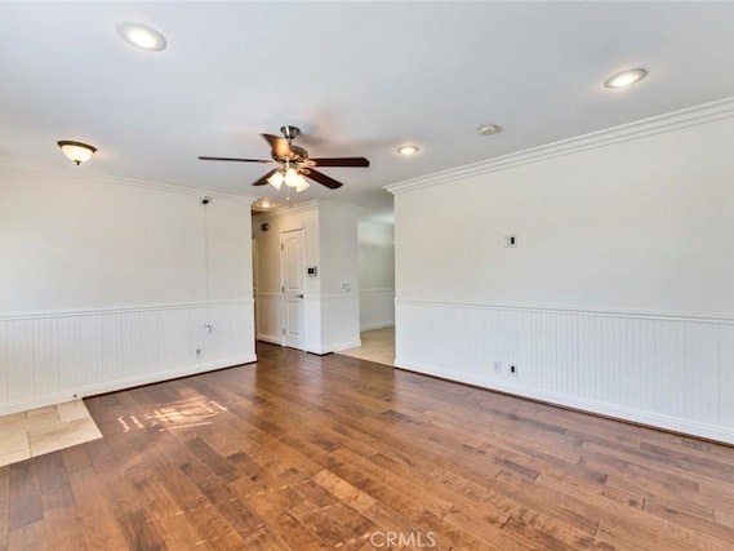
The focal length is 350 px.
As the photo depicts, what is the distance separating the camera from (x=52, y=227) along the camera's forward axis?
3.76 meters

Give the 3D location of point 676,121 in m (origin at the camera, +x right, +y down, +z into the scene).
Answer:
(2.44, -1.21, 2.70)

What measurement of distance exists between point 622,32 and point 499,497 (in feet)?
8.59

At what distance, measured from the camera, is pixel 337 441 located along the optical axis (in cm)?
278

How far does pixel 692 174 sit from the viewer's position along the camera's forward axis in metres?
2.70

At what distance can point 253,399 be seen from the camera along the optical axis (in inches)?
148

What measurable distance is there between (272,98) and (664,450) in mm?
3746

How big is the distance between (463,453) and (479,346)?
5.36ft

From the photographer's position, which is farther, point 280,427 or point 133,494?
point 280,427

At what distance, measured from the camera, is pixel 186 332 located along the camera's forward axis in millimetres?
4743

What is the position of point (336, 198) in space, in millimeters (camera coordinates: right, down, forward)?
(-476, -1210, 5453)

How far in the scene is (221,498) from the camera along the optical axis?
6.93ft

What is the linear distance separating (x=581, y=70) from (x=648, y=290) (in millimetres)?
1925

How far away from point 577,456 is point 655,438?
31.1 inches

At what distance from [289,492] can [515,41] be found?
2.87 metres

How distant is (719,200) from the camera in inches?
102

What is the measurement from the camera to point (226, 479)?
2308 millimetres

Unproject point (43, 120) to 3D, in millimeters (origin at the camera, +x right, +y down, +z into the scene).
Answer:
(-2440, -1169, 2664)

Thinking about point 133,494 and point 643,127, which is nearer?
point 133,494

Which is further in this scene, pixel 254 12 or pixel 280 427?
pixel 280 427

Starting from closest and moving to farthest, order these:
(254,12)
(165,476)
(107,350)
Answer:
(254,12)
(165,476)
(107,350)

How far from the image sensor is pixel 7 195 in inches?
138

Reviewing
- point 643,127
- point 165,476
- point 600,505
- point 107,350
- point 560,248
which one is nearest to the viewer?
point 600,505
